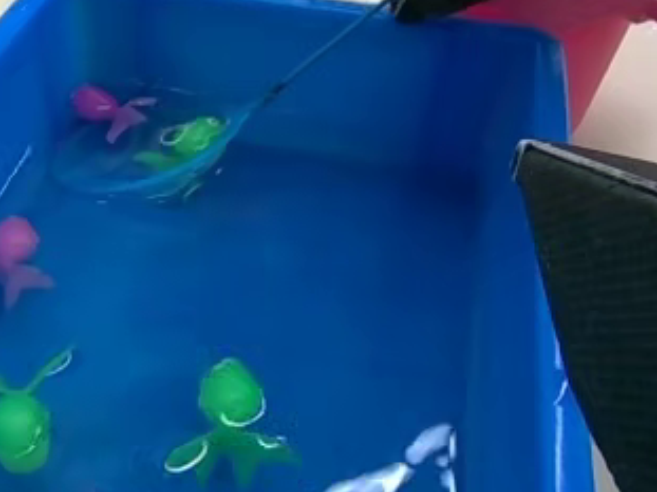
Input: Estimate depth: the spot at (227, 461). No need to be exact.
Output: 24 centimetres, roughly.
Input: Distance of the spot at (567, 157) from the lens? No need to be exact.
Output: Approximately 9 centimetres.
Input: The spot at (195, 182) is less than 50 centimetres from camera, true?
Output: yes
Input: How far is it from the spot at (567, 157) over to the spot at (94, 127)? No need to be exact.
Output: About 28 centimetres, straight-line.
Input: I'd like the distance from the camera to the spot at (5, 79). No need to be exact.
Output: Roughly 28 centimetres.
